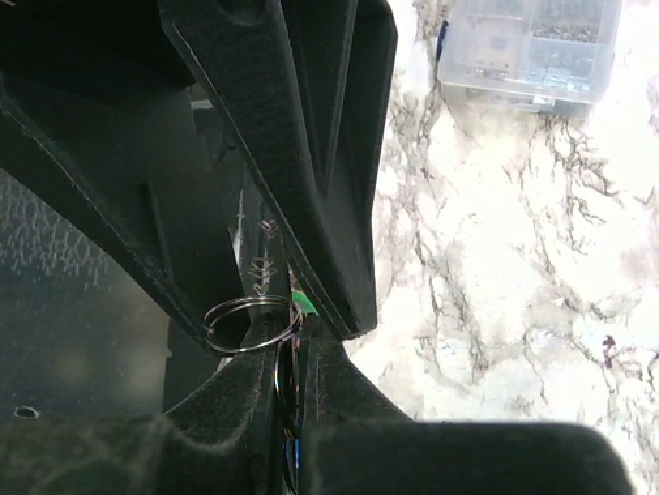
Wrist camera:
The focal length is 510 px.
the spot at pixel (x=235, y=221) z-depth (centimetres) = 48
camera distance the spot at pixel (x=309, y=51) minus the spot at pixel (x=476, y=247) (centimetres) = -32
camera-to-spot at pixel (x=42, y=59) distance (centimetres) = 10
